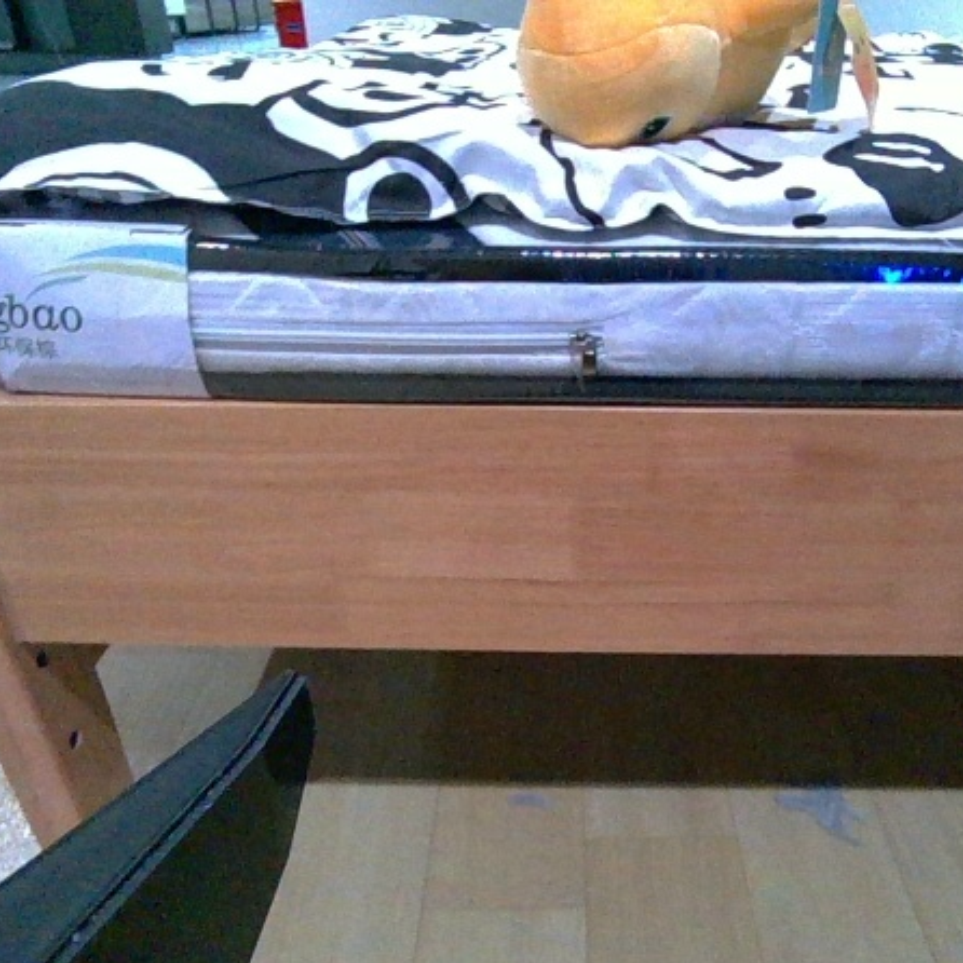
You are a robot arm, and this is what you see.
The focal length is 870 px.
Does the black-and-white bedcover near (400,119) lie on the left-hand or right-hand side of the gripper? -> left
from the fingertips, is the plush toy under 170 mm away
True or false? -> false
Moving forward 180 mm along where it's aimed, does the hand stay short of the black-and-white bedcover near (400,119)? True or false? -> true
